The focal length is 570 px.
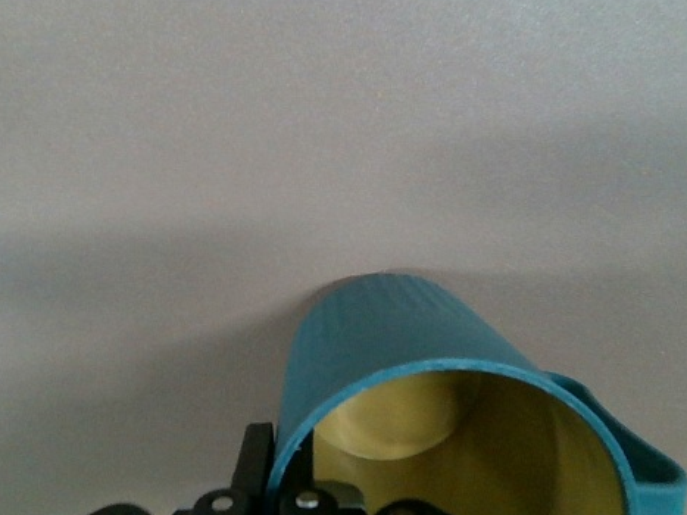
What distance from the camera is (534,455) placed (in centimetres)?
17.1

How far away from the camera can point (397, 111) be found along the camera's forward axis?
20.2 centimetres

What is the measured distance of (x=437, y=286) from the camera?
215 mm

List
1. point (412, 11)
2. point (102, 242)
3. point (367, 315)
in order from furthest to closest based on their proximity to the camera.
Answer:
1. point (102, 242)
2. point (412, 11)
3. point (367, 315)

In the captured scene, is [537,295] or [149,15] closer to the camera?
[149,15]

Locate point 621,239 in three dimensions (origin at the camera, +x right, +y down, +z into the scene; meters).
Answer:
(0.103, -0.007, 0.215)

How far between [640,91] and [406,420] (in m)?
0.14

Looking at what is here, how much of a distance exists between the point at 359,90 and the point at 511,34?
0.180ft

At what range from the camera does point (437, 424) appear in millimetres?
216

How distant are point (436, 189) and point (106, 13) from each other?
0.434 feet

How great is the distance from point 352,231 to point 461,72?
0.223 feet

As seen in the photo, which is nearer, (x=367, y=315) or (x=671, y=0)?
(x=367, y=315)

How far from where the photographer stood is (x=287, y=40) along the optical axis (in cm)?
19.5

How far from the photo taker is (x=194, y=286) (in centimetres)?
22.0

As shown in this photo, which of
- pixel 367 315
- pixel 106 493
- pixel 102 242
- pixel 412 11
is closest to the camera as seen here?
pixel 367 315

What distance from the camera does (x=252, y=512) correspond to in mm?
119

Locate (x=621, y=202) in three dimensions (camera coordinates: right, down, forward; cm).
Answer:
(10.1, -2.0, 21.1)

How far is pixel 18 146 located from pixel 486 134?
172mm

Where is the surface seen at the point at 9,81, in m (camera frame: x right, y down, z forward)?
(-0.121, -0.064, 0.199)

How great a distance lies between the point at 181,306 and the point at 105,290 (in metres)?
0.03

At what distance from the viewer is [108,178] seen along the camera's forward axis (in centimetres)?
20.9

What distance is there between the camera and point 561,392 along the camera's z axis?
0.393ft

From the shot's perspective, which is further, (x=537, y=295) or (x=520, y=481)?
(x=537, y=295)
